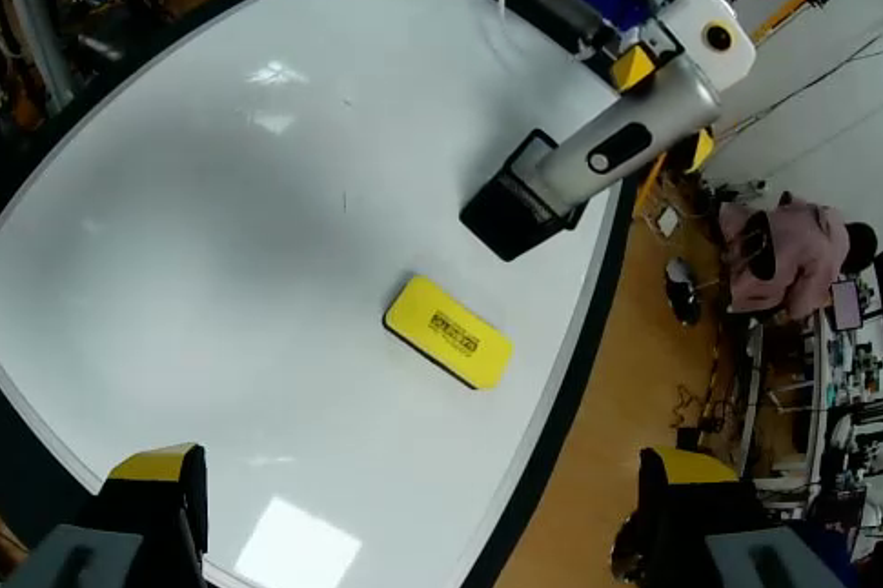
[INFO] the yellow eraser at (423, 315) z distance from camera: 31.0 centimeters
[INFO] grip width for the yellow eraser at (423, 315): 5.1 centimeters
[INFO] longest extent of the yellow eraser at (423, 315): 10.9 centimeters
